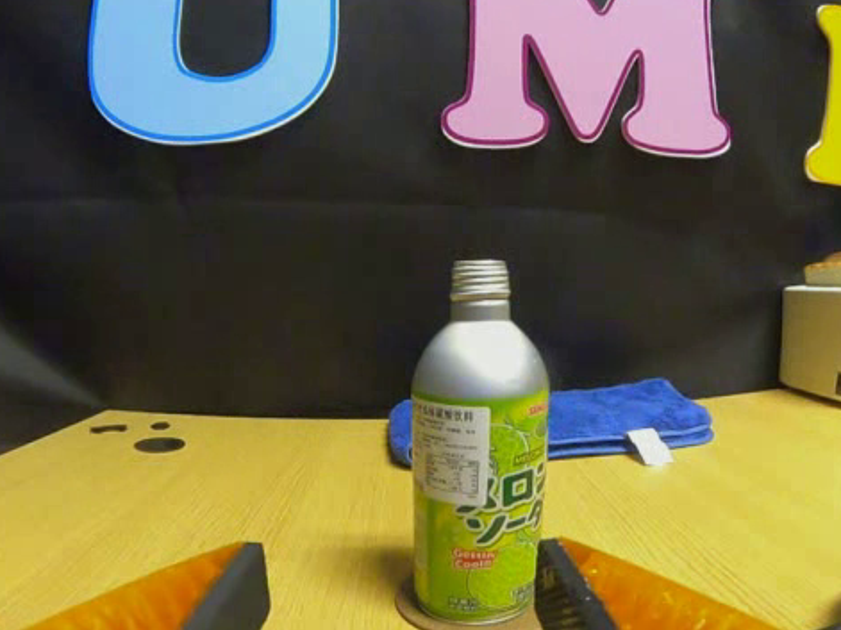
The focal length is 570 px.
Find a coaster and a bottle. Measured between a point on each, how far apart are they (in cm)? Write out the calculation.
Coaster: pixel (520, 627), depth ≈ 22.9 cm
Bottle: pixel (481, 377), depth ≈ 23.4 cm
Offset in the image plane ≈ 14.8 cm
Depth offset = 23.4 - 22.9 = 0.5 cm
Total distance = √(offset in the image plane² + depth offset²) = √(14.8² + 0.5²) = 14.8 cm
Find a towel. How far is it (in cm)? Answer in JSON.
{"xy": [591, 413], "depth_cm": 57.7}
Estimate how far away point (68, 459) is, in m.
0.485
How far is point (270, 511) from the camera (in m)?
0.397
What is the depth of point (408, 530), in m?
0.364
